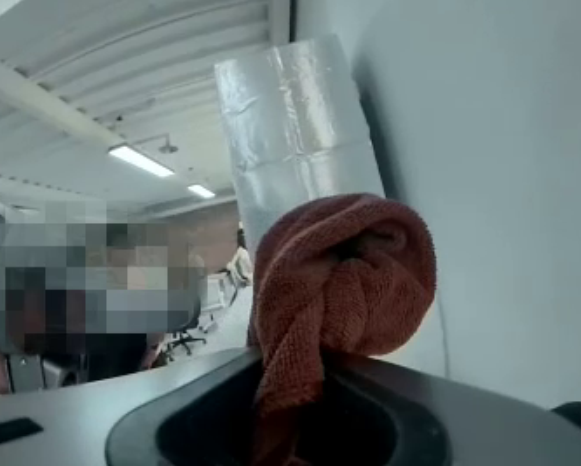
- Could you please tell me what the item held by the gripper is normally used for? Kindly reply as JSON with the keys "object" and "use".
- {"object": "cloth", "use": "wiping, cleaning or drying surfaces"}
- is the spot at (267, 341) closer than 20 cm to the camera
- yes
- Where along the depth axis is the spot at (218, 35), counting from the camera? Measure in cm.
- 155.5 cm
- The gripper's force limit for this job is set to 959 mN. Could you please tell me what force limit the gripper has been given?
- The gripper's force limit is 959 mN.
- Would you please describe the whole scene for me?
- A bunched, reddish-brown cloth is held up close to the camera by a dark gripper, with a tall, shiny silvery panel behind it. A plain pale wall fills the right side, while the left side opens onto a room with ceiling lights and an office chair in the background. Part of the left side is pixelated, so what is there can't be made out.
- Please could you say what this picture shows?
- The picture shows a gripper holding a crumpled reddish-brown cloth in an indoor workspace, with a shiny silvery panel and a pale wall behind it.
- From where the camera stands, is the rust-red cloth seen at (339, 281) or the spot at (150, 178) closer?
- the rust-red cloth seen at (339, 281)
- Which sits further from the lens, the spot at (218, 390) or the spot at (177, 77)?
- the spot at (177, 77)
